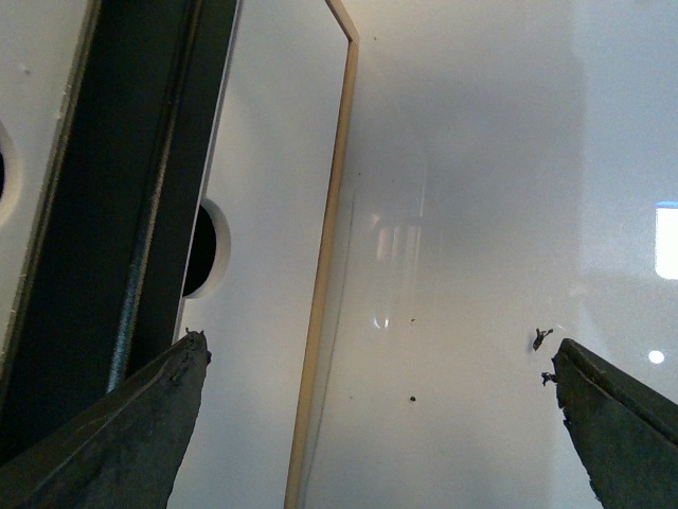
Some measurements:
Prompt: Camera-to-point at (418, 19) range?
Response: The point at (418, 19) sits about 11.1 in away.

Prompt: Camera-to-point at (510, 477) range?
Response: The point at (510, 477) sits about 8.1 in away.

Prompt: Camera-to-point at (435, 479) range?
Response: The point at (435, 479) sits about 8.6 in away.

